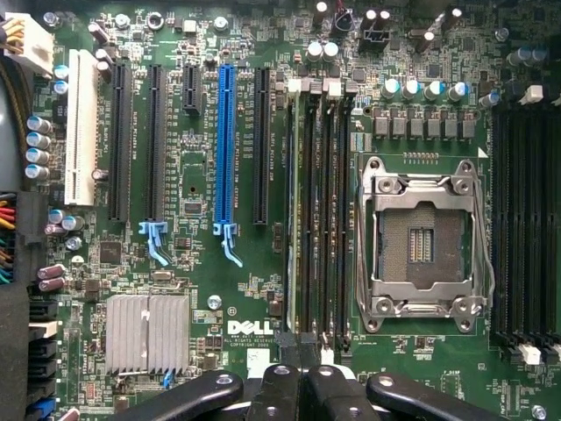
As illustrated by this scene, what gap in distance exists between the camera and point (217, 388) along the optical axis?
0.280 feet

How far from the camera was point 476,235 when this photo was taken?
8.05 inches

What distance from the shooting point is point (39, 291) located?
0.650ft

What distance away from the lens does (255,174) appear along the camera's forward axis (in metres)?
0.200

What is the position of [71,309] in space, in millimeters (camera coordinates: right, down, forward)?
(-122, 55, 200)

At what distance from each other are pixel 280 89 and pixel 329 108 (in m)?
0.032

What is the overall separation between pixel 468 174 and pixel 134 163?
19.9cm

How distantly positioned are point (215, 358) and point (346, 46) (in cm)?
20.2

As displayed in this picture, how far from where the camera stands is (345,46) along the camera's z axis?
207 mm

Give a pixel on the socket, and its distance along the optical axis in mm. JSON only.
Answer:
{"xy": [421, 238], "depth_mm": 204}

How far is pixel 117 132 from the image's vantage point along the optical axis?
0.195 metres

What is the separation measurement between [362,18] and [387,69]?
3.4cm

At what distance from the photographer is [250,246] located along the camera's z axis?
20.3 cm

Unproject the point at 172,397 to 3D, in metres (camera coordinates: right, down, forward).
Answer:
(-0.025, 0.043, 0.081)

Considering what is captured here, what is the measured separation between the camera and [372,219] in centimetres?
20.3
